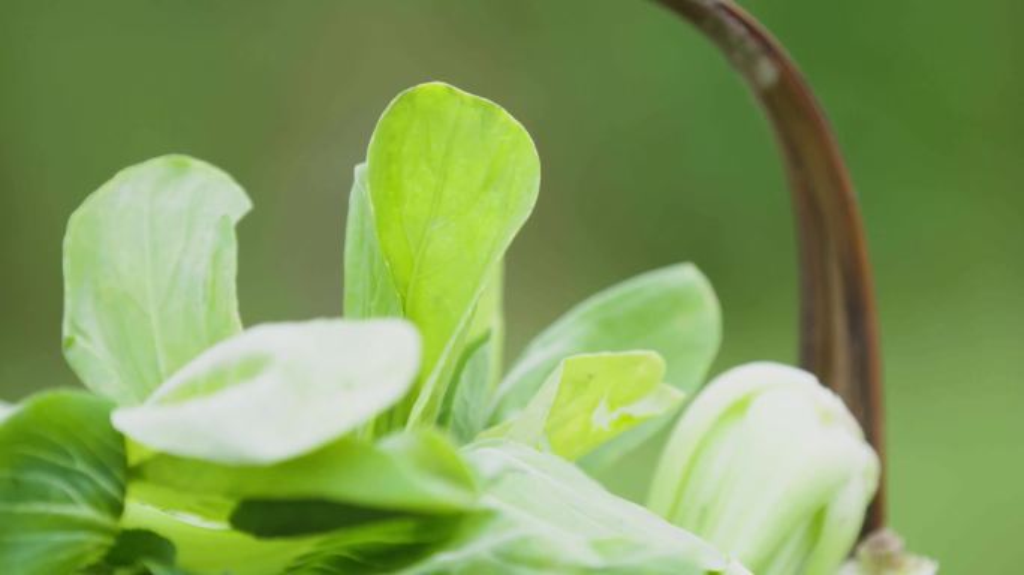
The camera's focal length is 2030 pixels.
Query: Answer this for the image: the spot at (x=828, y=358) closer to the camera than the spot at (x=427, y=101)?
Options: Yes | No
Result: No
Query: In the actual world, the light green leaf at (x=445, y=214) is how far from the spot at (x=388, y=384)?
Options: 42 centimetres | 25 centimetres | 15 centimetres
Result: 15 centimetres
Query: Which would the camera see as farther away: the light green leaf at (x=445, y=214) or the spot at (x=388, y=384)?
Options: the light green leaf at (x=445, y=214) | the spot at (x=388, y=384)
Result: the light green leaf at (x=445, y=214)
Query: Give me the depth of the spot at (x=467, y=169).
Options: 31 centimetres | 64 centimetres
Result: 64 centimetres
